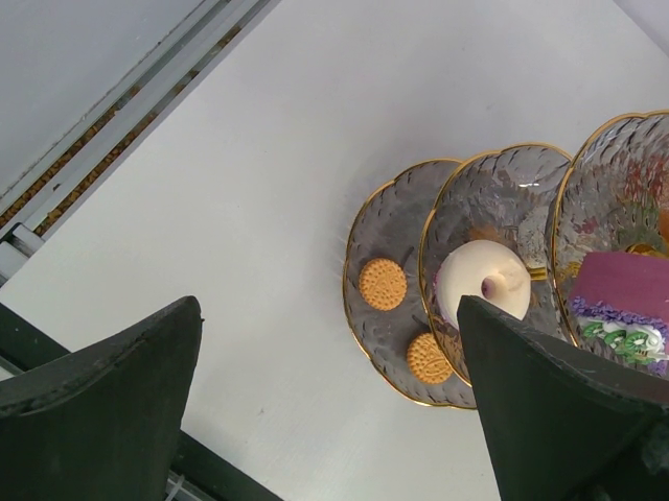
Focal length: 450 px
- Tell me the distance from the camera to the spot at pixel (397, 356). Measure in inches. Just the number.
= 17
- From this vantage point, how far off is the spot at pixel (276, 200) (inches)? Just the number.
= 17
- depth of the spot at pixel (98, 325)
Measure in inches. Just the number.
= 15
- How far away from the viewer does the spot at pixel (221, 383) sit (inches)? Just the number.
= 15
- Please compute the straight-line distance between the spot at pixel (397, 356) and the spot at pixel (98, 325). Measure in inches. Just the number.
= 10
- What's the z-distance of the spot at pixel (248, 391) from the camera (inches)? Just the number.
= 16
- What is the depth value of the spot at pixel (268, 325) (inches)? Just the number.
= 16
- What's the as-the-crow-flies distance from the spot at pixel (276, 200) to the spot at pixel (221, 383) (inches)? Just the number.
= 7
